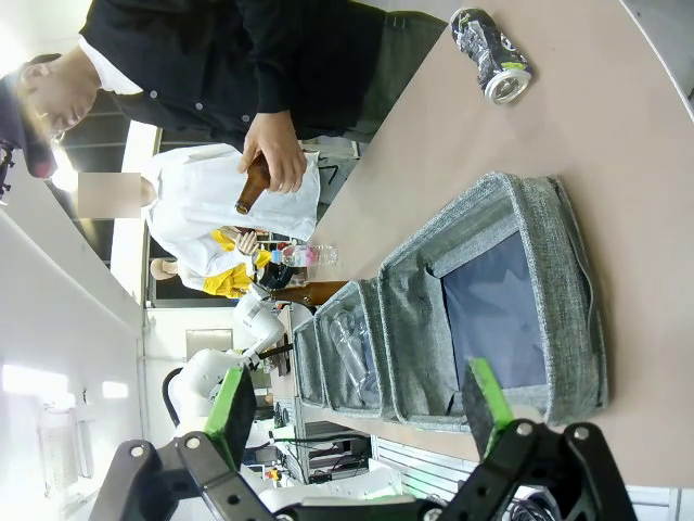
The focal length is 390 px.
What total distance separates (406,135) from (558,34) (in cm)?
35.3

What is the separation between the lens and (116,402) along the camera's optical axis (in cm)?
343.8

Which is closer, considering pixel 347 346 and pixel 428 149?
pixel 428 149

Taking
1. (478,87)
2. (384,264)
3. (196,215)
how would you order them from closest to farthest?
1. (478,87)
2. (384,264)
3. (196,215)

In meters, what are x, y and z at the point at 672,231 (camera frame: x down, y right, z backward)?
(-0.028, 0.248, -0.223)

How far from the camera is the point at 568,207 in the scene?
1.018 feet

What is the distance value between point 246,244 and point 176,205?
344mm

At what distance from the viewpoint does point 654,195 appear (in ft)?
0.78

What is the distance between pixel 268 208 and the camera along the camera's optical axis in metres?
1.45

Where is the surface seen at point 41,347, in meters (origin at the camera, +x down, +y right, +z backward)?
(0.567, -2.181, -2.139)

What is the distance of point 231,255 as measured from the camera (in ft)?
5.27

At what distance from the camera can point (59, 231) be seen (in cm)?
271.4

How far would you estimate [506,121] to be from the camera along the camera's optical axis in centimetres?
40.3

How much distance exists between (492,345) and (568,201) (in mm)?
192

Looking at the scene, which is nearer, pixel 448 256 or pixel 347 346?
pixel 448 256

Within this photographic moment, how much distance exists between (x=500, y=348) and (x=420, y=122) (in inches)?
14.71

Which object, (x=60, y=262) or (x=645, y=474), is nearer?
(x=645, y=474)

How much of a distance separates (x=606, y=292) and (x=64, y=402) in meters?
3.27

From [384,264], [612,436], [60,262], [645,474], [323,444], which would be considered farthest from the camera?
[60,262]

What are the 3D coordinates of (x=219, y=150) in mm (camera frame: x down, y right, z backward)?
(-444, -483, -1377)

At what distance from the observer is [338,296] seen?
0.70 m

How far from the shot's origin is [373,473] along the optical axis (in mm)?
1017

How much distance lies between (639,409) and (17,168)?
3189 millimetres
